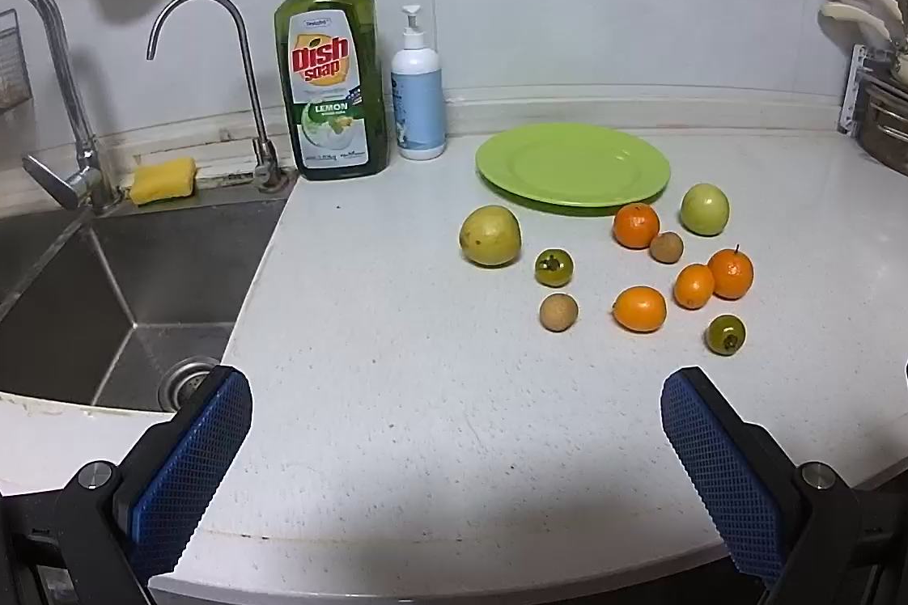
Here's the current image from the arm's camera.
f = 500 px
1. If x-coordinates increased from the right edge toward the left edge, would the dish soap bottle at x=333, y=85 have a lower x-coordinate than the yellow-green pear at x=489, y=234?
No
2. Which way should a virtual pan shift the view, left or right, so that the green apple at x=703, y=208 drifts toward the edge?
Left
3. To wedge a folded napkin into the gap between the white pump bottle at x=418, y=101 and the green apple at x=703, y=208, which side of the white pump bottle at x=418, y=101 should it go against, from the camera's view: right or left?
Right
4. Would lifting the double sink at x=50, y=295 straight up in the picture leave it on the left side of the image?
Yes
